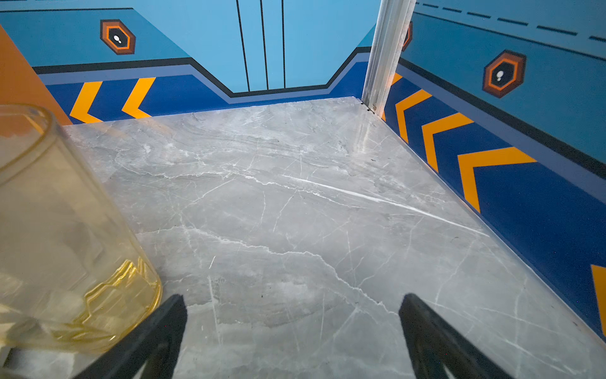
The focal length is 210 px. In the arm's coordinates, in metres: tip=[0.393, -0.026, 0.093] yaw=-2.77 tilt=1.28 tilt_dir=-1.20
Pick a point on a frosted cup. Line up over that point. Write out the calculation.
Frosted cup: at (80, 286)
Going straight down, the gripper lands at: (293, 350)
Error right in the picture ≈ -0.112 m
Error up in the picture ≈ 0.013 m
Picture right, in the arm's axes = (cos(yaw), sin(yaw)) = (cos(-2.77), sin(-2.77)) = (-0.932, -0.363)
Picture up, in the arm's axes = (-sin(yaw), cos(yaw)) = (0.363, -0.932)
Move = error right × picture right + error up × picture up = -0.112 × (-0.932, -0.363) + 0.013 × (0.363, -0.932) = (0.109, 0.029) m
Goal = tip + move = (0.393, -0.026) + (0.109, 0.029) = (0.502, 0.003) m
Distance to move = √(0.109² + 0.029²) = 0.113 m
Lined up before the move (within 0.02 m)? 0.113 ≥ 0.02, so no
